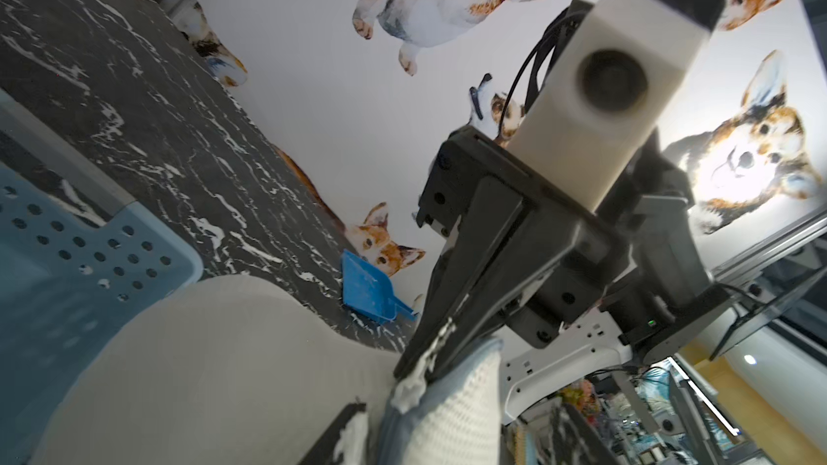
Tell me if the blue basket at pixel column 83, row 275 is further right than the fingers.
Answer: No.
In the approach direction, what's the distance between the fingertips and the blue basket at pixel column 83, row 275? (in centimeters) No need to be exact.
Answer: 14
